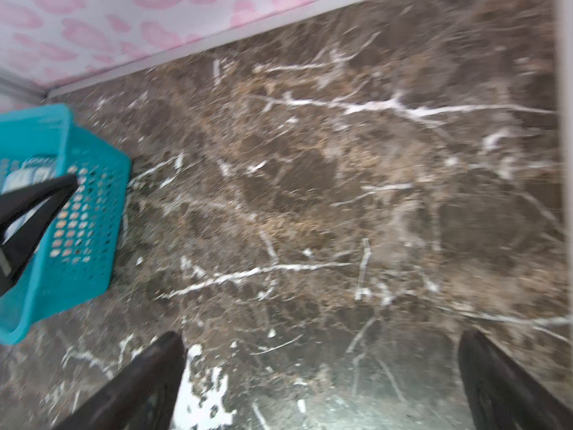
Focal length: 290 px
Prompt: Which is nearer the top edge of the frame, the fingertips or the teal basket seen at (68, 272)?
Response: The teal basket seen at (68, 272)

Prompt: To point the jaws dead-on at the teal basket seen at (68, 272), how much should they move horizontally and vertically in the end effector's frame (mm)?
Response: Left 311 mm; down 164 mm

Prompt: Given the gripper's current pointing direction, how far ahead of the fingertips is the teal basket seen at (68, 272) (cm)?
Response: 21.3 cm

